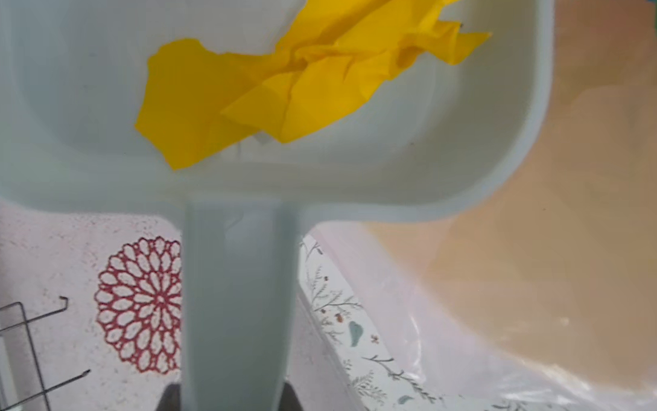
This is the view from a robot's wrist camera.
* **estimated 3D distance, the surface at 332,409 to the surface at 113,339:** 308 millimetres
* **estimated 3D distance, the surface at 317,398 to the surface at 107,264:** 339 millimetres
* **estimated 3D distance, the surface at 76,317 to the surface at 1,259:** 110 millimetres
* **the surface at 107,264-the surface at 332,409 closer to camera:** the surface at 107,264
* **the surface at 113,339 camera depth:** 453 millimetres
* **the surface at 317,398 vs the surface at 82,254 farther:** the surface at 317,398
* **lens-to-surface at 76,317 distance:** 437 millimetres
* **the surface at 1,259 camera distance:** 407 millimetres
